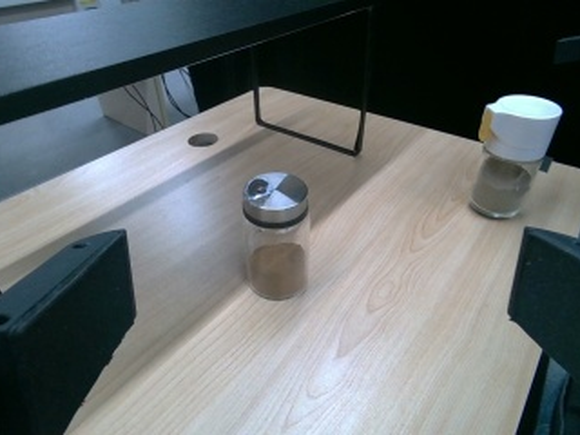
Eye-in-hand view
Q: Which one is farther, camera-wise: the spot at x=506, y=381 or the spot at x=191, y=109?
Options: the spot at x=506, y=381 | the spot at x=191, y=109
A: the spot at x=191, y=109
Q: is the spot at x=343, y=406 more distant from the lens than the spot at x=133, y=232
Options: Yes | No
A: No
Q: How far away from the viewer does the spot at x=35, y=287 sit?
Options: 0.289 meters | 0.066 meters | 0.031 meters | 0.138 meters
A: 0.066 meters
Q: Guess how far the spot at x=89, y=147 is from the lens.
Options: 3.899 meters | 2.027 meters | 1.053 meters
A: 2.027 meters
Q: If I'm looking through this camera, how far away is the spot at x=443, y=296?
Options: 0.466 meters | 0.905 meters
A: 0.466 meters
